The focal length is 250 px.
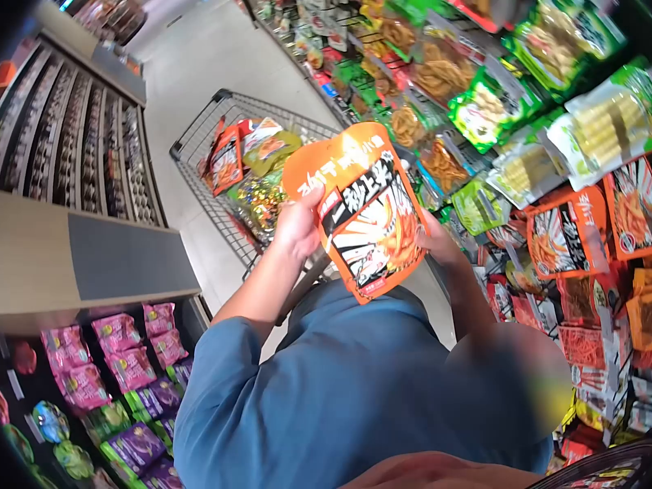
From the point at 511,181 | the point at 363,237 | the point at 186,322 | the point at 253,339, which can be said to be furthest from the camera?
the point at 186,322

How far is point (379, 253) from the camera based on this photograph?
0.384 metres

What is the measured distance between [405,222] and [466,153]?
1.577ft

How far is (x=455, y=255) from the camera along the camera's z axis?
16.82 inches

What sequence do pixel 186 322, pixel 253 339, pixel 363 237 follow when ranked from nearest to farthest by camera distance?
pixel 253 339 → pixel 363 237 → pixel 186 322

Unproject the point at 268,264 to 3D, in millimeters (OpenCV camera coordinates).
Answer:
(-83, 29, 353)

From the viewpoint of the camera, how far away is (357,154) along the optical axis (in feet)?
1.228

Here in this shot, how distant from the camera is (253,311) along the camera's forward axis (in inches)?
13.92

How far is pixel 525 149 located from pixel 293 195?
1.780 feet

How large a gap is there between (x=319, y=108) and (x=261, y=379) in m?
1.856

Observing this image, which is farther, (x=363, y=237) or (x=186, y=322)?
(x=186, y=322)

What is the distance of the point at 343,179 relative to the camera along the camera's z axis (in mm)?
375

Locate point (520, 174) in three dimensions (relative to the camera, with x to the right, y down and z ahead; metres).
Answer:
(0.509, -0.186, 0.498)

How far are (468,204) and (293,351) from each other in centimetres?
81.6

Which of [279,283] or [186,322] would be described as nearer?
[279,283]

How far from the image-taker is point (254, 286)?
35.9 cm

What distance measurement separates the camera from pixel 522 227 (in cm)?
67.0

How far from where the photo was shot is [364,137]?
1.224 feet

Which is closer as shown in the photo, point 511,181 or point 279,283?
point 279,283

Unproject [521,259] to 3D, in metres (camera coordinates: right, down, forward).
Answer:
(0.792, 0.061, 0.792)

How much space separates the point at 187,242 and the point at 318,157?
1894mm

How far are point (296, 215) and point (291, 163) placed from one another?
7.9cm

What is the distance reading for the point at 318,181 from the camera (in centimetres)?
38.3
